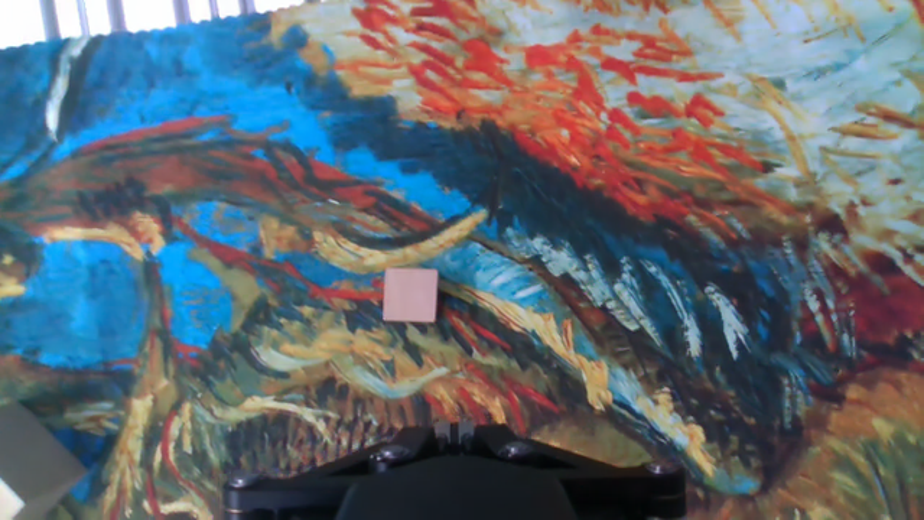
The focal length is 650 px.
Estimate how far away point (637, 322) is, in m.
0.395
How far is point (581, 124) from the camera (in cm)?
39.7
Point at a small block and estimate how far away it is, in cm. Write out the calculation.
Location: (409, 305)
Opposite edges: (385, 294), (437, 296)
Size in pixels = sqrt((437 - 385)^2 + (296 - 294)^2) = 52 px
Actual size ≈ 2.9 cm
Depth = focal length * actual size / size in pixels = 650 * 2.9 / 52 = 36.2 cm
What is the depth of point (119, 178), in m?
0.388
